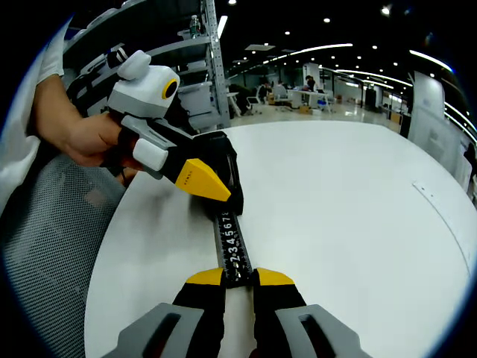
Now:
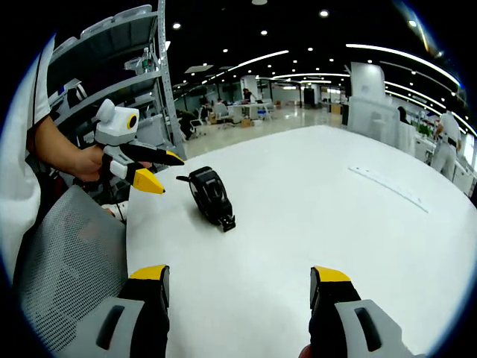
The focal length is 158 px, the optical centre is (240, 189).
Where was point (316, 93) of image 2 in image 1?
[378, 96]
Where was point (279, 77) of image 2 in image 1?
[342, 71]
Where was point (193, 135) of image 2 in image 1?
[248, 111]
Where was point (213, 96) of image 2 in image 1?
[274, 78]
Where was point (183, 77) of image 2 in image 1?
[244, 54]
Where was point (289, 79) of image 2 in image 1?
[352, 75]
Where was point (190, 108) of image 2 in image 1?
[249, 85]
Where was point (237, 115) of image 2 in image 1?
[296, 101]
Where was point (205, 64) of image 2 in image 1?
[266, 44]
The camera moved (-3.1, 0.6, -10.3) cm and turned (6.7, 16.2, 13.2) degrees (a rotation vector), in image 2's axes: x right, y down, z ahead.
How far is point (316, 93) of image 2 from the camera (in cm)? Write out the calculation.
Match in image 1: (378, 96)
Lens distortion: too large to triangulate
Depth ≈ 477.5 cm
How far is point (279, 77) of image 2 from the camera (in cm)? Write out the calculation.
Match in image 1: (342, 71)
Lens distortion: too large to triangulate
Depth ≈ 490.9 cm
